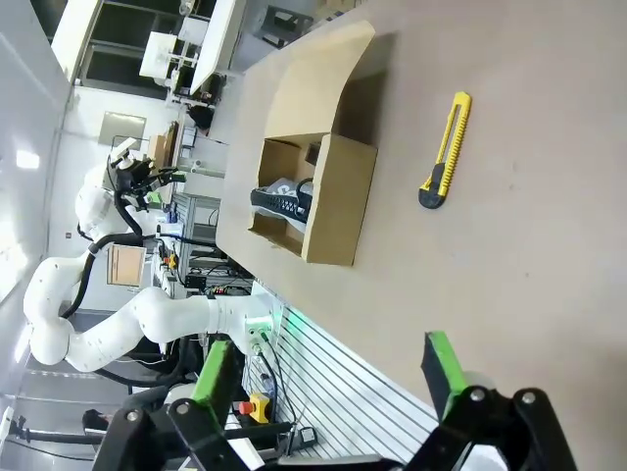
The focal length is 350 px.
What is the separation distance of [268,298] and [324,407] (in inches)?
15.13

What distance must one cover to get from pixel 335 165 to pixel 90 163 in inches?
231.52

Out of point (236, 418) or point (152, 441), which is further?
point (236, 418)

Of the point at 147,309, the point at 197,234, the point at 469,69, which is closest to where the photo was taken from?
the point at 469,69

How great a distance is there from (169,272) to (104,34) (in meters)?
4.771

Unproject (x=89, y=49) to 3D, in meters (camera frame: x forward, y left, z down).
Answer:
(4.343, 3.667, -3.174)

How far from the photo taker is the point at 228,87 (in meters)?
4.045

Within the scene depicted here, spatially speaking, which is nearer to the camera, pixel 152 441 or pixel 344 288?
pixel 152 441

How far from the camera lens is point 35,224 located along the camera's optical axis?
3.993 metres

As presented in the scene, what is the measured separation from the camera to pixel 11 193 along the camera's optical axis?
2860mm

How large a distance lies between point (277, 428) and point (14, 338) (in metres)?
4.326

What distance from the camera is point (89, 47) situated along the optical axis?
170.52 inches

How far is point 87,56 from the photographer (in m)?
4.361

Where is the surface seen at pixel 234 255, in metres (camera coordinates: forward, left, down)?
(0.970, 0.220, 0.033)

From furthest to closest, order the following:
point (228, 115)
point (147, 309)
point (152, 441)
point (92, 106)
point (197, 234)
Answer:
1. point (92, 106)
2. point (228, 115)
3. point (197, 234)
4. point (147, 309)
5. point (152, 441)

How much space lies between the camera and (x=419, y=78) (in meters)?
0.435

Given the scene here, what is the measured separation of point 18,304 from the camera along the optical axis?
3296 millimetres

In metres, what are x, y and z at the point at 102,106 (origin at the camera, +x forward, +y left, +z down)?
(4.747, 3.439, -2.231)

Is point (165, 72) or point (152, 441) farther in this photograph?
point (165, 72)

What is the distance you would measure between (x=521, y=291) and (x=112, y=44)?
637.3 centimetres

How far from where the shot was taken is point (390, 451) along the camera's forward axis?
1.929 feet

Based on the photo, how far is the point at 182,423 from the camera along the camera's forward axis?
0.297ft

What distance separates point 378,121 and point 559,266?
336 millimetres
